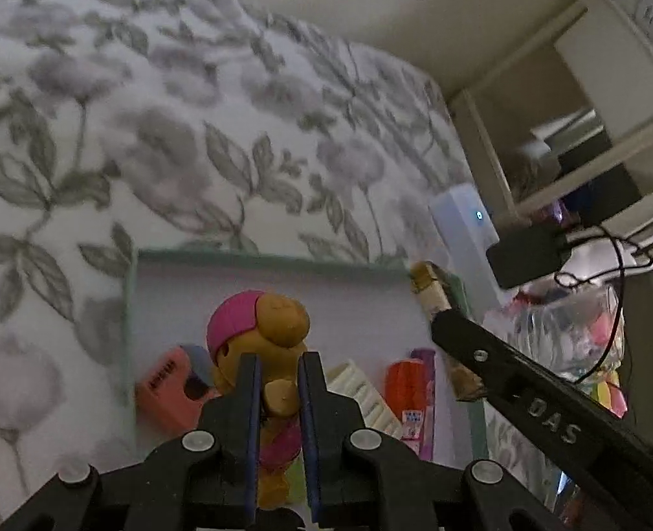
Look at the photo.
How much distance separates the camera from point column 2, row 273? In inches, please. approx. 5.7 in
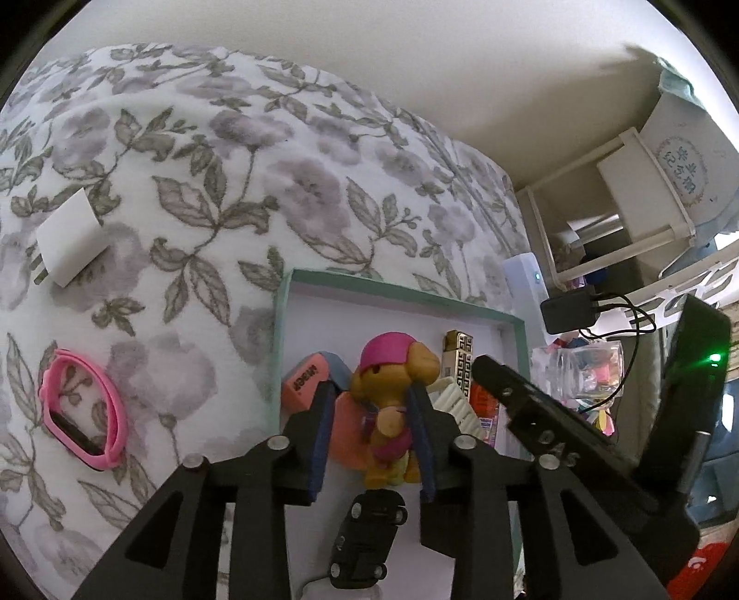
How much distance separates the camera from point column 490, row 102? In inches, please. approx. 11.7 in
